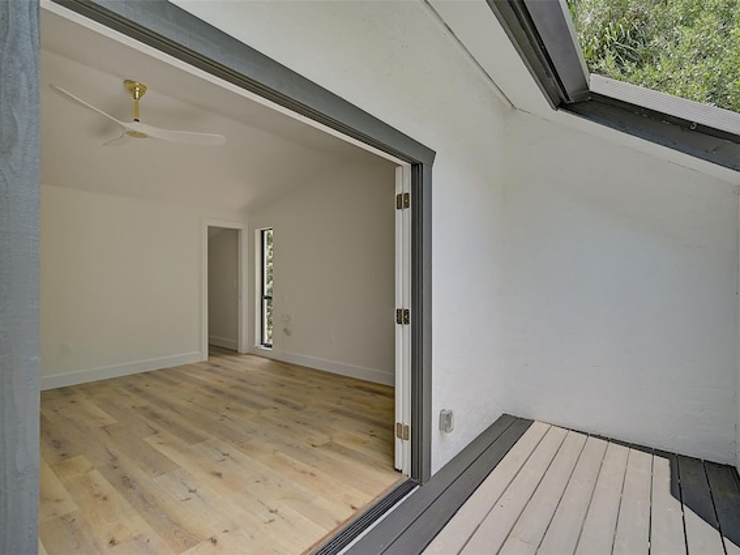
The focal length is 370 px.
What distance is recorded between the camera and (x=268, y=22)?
1.36 metres

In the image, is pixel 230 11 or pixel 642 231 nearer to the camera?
pixel 230 11

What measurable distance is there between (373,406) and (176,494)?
5.86 feet

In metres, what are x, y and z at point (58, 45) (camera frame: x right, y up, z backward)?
(-1.90, 1.42, -2.29)

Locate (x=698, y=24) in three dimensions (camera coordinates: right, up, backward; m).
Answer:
(2.65, 2.04, -2.87)

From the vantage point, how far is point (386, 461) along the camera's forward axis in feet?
7.96

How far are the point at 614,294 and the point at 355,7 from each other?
2.58m

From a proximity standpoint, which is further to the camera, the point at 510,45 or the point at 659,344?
the point at 659,344

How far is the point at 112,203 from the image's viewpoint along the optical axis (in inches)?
178

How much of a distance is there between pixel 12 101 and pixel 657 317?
3.40 metres

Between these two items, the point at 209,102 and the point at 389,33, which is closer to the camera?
the point at 389,33

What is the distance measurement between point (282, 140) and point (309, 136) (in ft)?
1.08

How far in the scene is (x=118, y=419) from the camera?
3190mm

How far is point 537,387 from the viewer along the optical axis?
3.07 m

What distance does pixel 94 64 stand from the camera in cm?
249

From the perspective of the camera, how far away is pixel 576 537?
1720 millimetres

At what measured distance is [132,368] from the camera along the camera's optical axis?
4.72m

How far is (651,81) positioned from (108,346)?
630cm

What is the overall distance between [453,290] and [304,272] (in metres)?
3.03

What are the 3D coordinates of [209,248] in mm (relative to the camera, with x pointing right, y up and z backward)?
(-2994, 537, -6942)

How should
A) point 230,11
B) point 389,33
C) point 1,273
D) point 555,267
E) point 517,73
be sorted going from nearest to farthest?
point 1,273, point 230,11, point 389,33, point 517,73, point 555,267

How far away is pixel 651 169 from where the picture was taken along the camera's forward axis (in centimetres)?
257

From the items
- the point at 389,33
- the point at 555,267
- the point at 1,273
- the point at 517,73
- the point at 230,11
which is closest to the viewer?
the point at 1,273
